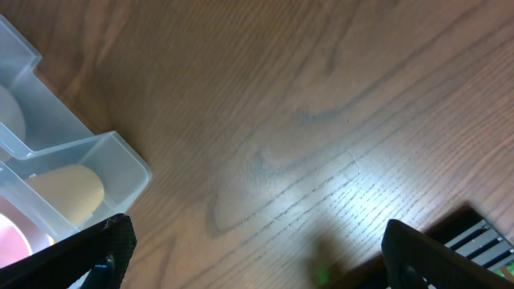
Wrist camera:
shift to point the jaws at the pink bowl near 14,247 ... Left: 0.19 m / down: 0.09 m
